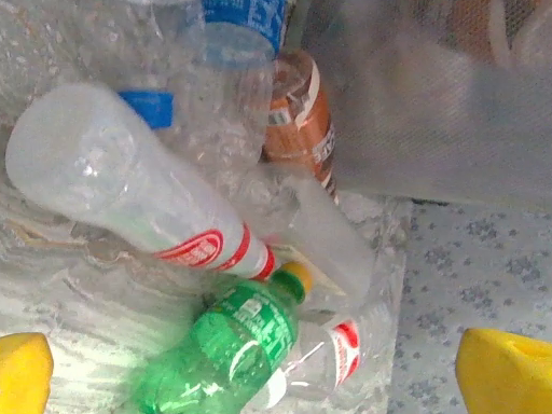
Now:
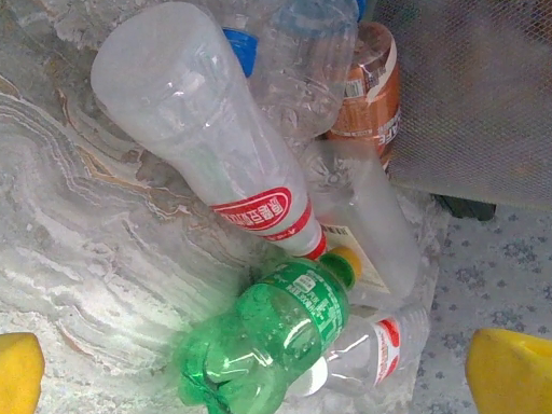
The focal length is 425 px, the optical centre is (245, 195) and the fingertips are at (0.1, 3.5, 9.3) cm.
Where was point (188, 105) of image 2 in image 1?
[97, 182]
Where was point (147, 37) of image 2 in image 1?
[51, 121]
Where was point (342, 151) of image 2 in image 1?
[280, 174]
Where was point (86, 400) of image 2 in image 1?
out of view
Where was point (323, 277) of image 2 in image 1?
[270, 298]
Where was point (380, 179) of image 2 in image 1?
[318, 196]
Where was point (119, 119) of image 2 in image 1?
[35, 199]
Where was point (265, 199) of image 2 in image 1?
[196, 243]
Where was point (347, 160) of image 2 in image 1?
[285, 183]
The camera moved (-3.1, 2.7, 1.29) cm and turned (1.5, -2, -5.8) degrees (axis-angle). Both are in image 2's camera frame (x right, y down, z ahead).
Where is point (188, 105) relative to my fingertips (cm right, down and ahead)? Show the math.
In image 1: (97, 182)
Lens distortion: small
With the camera's turn undone = (97, 182) rotated by (-1.5, 2, 5.8) degrees = (115, 179)
Parallax in y = 179 - 105 = 74 px
Pixels from centre = 179 - 195 = -16 px
Depth = (focal length * move down - pixels from centre * move ahead) / parallax = (425 * 2.7 - (-16) * 1.29) / 74 = (1147.5 - (-20.64)) / 74 = 1168.14 / 74 = 15.8 cm
Right of the camera = (x - centre x) * depth / focal length = (188 - 245) * 15.8 / 425 = -2.1 cm
Down from the camera = (y - centre y) * depth / focal length = (105 - 195) * 15.8 / 425 = -3.3 cm
Offset = (right, down, depth) - fingertips = (-2.1, -3.3, 15.8) - (0.1, 3.5, 9.3) = (-2.2, -6.8, 6.5) cm
Between the fingers? no
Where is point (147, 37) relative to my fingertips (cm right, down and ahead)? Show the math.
In image 1: (51, 121)
Lens distortion: small
With the camera's turn undone = (51, 121) rotated by (-1.5, 2, 5.8) degrees = (77, 115)
Parallax in y = 115 - 37 = 78 px
Pixels from centre = 115 - 195 = -80 px
Depth = (focal length * move down - pixels from centre * move ahead) / parallax = (425 * 2.7 - (-80) * 1.29) / 78 = (1147.5 - (-103.2)) / 78 = 1250.7 / 78 = 16.0 cm
Right of the camera = (x - centre x) * depth / focal length = (147 - 245) * 16.0 / 425 = -3.7 cm
Down from the camera = (y - centre y) * depth / focal length = (37 - 195) * 16.0 / 425 = -5.9 cm
Offset = (right, down, depth) - fingertips = (-3.7, -5.9, 16.0) - (0.1, 3.5, 9.3) = (-3.8, -9.4, 6.7) cm
Between the fingers? no
